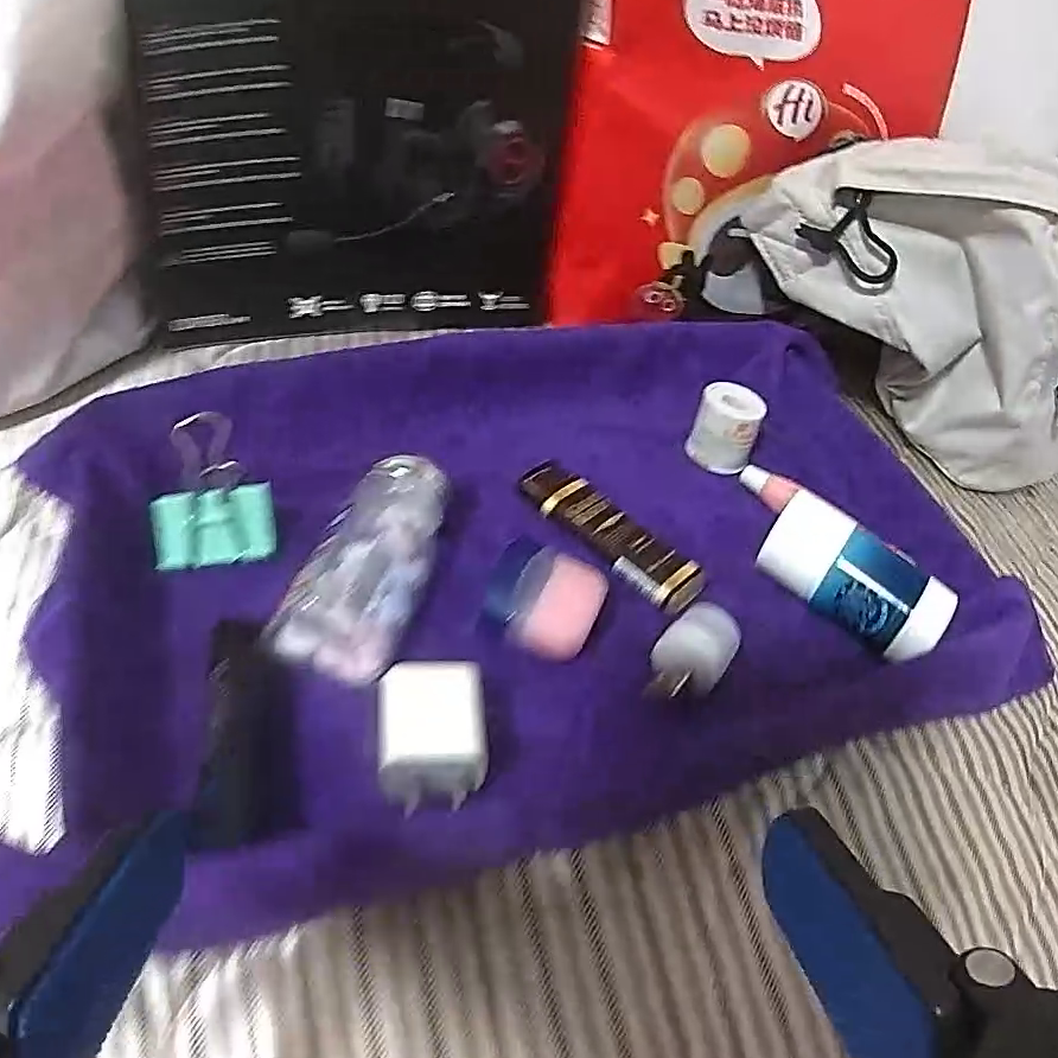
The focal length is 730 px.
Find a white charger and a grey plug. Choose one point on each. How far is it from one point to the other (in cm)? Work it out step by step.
White charger: pixel (433, 735), depth ≈ 19.0 cm
Grey plug: pixel (694, 652), depth ≈ 22.1 cm
Gap across the image ≈ 8.2 cm
Depth gap = 22.1 − 19.0 = 3.1 cm
Distance = √(gap across the image² + depth gap²) = √(8.2² + 3.1²) = 8.8 cm
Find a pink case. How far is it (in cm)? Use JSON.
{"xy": [546, 599], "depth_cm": 23.2}
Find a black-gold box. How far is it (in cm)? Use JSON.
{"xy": [611, 534], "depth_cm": 26.3}
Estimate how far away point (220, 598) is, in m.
0.244
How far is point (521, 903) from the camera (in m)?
0.191
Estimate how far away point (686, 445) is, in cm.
31.6
